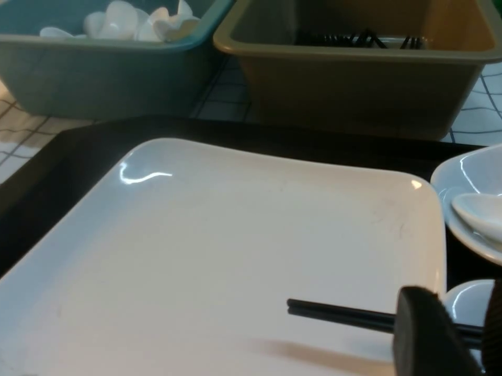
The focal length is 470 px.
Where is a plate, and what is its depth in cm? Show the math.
Position in the image: (212, 231)
Edge pixels: (24, 257), (444, 257)
Size in pixels = 444 - 24 = 420 px
Physical size ~ 26.9 cm
Depth = focal length * physical size / size in pixels = 470 * 26.9 / 420 = 30.1 cm
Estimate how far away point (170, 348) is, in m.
0.27
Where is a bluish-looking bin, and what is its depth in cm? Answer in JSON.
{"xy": [84, 79], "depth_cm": 41.4}
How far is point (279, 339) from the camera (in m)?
0.27
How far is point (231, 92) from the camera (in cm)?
50.1
